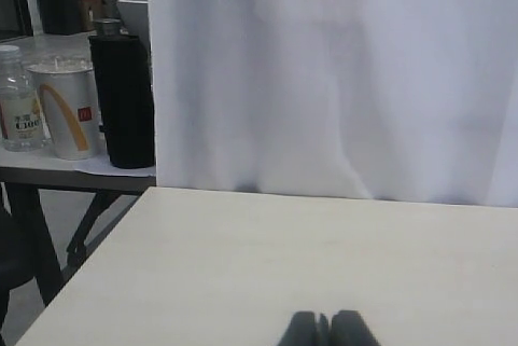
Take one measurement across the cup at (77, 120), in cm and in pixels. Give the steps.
Physical size ~ 17.6 cm
Edges: (56, 58), (89, 156)
Size in the image = sqrt((89 - 56)**2 + (156 - 58)**2) = 103 px
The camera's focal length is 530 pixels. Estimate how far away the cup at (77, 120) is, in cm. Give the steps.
Distance from the camera = focal length * physical size / size in the image = 530 * 17.6 / 103 = 90.6 cm
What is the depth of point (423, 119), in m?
0.64
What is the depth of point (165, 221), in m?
0.61
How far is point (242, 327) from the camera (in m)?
0.45
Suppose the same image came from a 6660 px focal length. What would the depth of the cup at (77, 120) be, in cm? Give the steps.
Distance from the camera = focal length * physical size / size in the image = 6660 * 17.6 / 103 = 1138.0 cm
